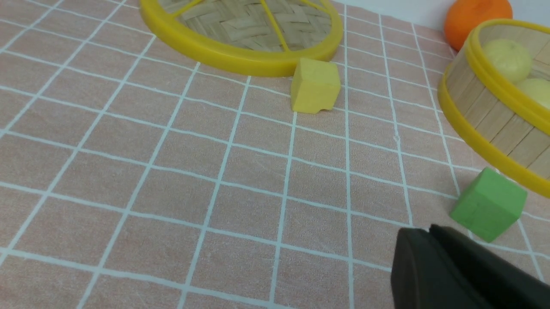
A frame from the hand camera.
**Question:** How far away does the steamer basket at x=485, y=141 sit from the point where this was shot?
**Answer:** 35.8 cm

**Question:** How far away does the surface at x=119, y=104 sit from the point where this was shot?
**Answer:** 29.6 cm

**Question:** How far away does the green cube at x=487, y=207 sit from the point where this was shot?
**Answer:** 28.1 cm

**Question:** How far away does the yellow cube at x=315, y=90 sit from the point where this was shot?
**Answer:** 33.0 cm

